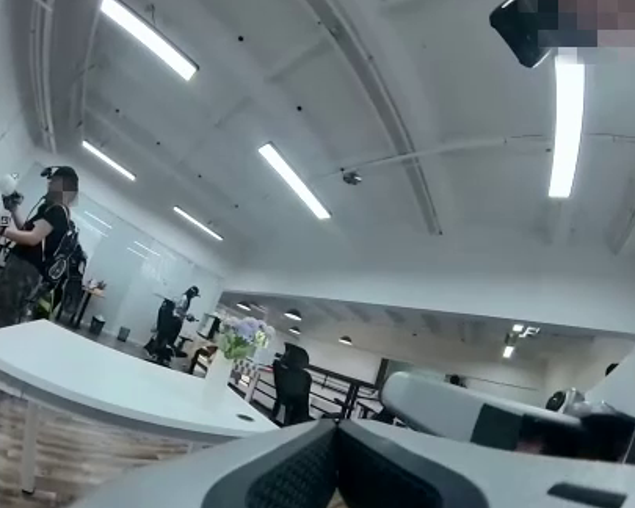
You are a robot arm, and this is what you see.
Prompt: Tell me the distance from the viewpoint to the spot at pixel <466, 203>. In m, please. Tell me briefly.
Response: Seen from the camera, the spot at pixel <466, 203> lies at a depth of 2.973 metres.

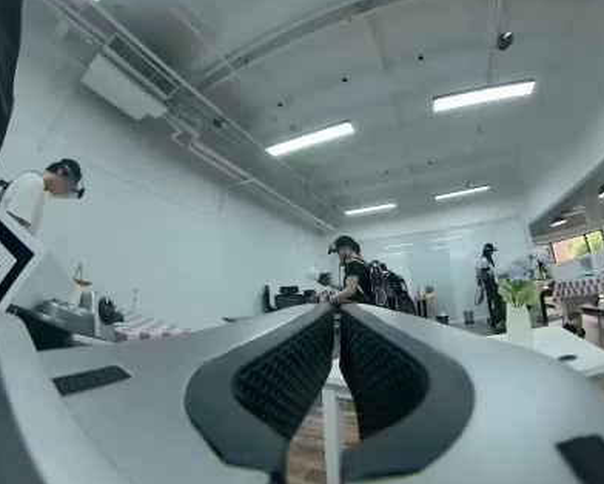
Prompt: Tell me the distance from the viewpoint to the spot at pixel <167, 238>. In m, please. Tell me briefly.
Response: Seen from the camera, the spot at pixel <167, 238> lies at a depth of 3.179 metres.

